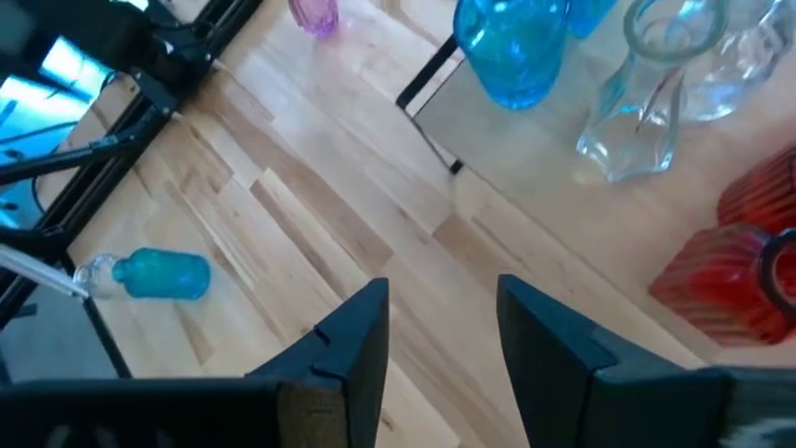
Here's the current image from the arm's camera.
### do i go right to grab the red vase at (725, 284)? (Y/N)
Y

### In which direction and by how much should the end effector translate sideways to align with the blue vase at (510, 31)?
right: 5.0 centimeters

### What's the remaining forward stroke to the blue vase at (510, 31)?
16.3 centimeters

### how far is the red vase at (725, 284) in front of gripper along the direction its pointing
6.7 centimeters

